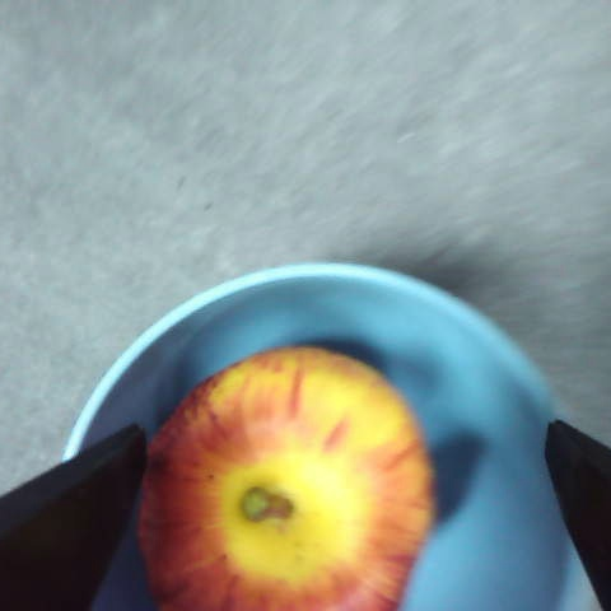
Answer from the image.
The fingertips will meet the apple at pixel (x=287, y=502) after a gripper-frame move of 14 millimetres to the left, 12 millimetres down and 4 millimetres back.
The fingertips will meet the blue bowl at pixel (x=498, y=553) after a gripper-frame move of 40 millimetres to the right, 46 millimetres down and 15 millimetres forward.
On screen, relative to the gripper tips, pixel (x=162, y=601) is lower.
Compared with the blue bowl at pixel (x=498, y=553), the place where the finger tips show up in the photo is higher.
